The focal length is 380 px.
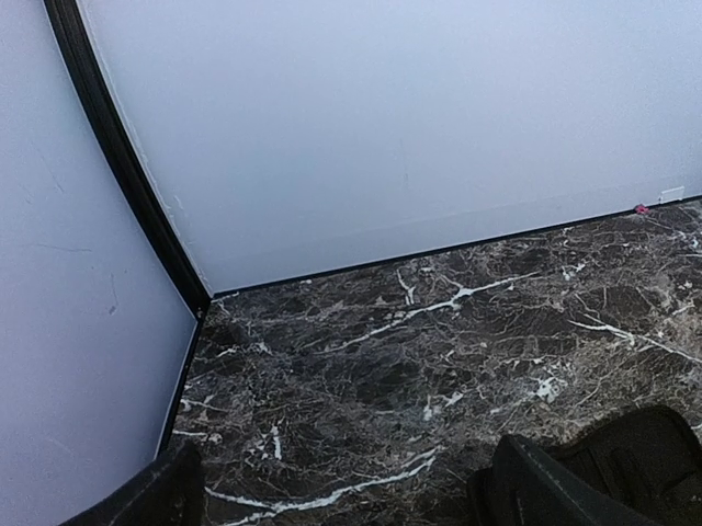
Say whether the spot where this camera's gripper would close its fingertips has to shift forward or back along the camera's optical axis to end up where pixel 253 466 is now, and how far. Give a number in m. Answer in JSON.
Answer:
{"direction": "forward", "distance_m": 0.231}

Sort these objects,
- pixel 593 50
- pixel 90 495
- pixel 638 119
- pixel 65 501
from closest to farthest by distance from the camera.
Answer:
pixel 65 501
pixel 90 495
pixel 593 50
pixel 638 119

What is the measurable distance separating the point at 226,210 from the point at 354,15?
309 mm

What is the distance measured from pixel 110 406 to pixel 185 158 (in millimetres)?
326

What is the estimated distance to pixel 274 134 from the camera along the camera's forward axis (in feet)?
1.467

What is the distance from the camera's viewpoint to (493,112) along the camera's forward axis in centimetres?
42.9

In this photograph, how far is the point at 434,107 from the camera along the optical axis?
42.9 centimetres

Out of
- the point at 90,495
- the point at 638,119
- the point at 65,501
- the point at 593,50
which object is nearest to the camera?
the point at 65,501

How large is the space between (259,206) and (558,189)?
439 millimetres

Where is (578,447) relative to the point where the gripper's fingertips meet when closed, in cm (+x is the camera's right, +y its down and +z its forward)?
(19.9, 10.2, 15.8)

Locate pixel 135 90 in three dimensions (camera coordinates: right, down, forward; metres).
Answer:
(-0.266, -0.224, 0.400)

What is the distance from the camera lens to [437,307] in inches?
17.18

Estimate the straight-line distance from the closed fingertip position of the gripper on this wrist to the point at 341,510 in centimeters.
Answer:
23.7

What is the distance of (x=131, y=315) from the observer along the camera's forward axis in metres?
0.433

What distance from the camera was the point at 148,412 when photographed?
1.336 ft

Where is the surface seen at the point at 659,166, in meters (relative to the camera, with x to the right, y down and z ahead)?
(0.531, -0.164, 0.457)

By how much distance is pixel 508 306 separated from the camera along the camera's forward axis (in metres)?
0.407

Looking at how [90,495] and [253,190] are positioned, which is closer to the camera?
[90,495]

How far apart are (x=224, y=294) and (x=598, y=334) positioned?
0.510 m

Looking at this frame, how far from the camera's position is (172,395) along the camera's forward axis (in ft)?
1.530

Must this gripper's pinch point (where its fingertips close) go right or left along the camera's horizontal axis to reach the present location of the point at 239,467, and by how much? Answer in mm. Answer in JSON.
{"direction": "left", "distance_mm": 103}

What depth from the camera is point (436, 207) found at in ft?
1.674

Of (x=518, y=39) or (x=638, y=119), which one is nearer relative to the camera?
(x=518, y=39)

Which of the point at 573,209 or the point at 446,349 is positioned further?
the point at 573,209

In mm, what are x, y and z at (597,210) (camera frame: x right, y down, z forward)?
(414, -86, 510)

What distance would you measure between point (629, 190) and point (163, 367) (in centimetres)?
76.8

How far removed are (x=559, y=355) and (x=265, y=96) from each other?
1.447ft
